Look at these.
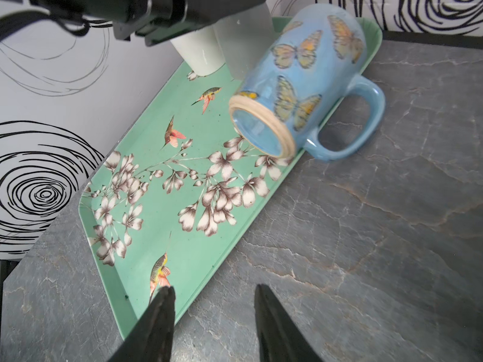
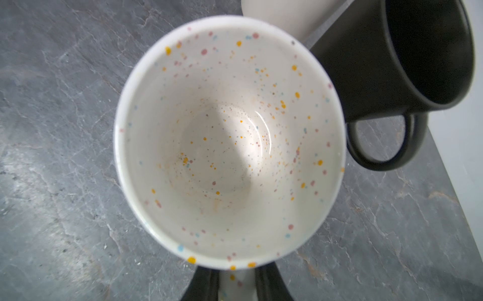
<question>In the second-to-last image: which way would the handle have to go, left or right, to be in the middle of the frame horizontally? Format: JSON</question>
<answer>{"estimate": "left"}</answer>
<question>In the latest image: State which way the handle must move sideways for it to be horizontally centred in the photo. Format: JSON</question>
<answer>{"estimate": "left"}</answer>
